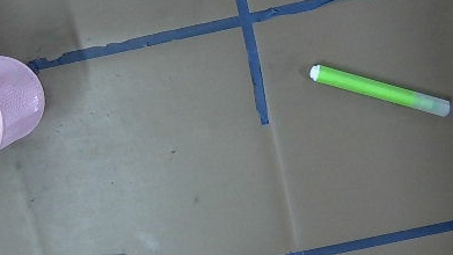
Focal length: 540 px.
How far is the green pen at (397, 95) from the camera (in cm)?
51.3
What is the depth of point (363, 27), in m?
0.501
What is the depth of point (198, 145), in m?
0.515
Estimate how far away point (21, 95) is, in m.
0.457
